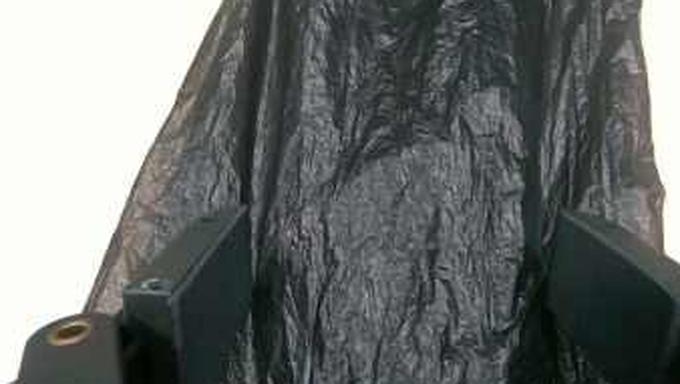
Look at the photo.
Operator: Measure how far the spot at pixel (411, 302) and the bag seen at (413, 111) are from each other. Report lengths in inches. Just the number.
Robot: 1.9
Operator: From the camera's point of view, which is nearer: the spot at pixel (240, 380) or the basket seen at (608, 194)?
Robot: basket not found
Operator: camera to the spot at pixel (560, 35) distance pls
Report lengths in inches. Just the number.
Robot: 4.9
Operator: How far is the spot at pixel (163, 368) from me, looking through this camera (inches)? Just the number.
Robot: 2.5
